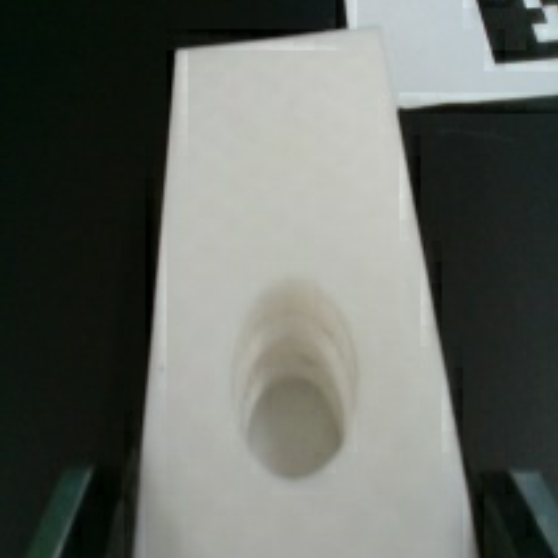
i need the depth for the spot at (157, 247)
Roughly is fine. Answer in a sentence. Measured from the camera, the spot at (157, 247) is 136 mm away.
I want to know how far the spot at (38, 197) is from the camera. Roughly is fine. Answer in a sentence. In this image, the depth of the spot at (38, 197) is roughly 147 mm.
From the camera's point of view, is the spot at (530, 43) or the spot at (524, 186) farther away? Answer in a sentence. Between the spot at (524, 186) and the spot at (530, 43), the more distant from the lens is the spot at (530, 43).
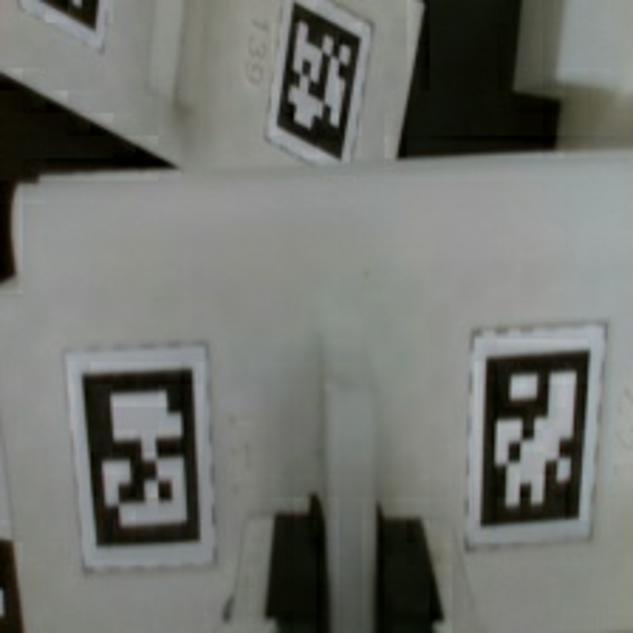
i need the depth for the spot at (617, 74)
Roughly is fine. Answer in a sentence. Measured from the camera, the spot at (617, 74) is 108 mm away.
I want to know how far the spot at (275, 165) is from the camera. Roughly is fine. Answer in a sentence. In this image, the depth of the spot at (275, 165) is roughly 133 mm.
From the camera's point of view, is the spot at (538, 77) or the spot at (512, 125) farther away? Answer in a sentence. Between the spot at (512, 125) and the spot at (538, 77), the more distant from the lens is the spot at (512, 125).
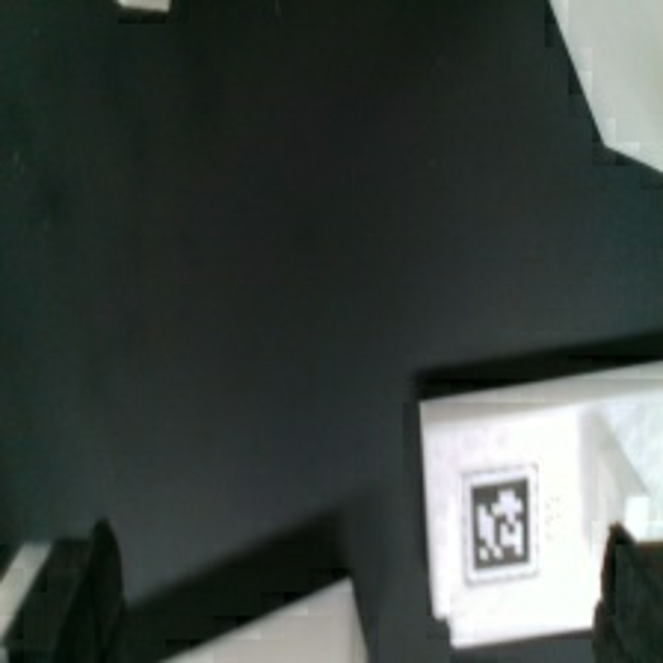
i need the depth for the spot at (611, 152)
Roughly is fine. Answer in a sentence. Measured from the camera, the spot at (611, 152) is 157 mm away.
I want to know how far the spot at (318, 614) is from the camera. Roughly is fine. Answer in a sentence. In this image, the depth of the spot at (318, 614) is roughly 186 mm.
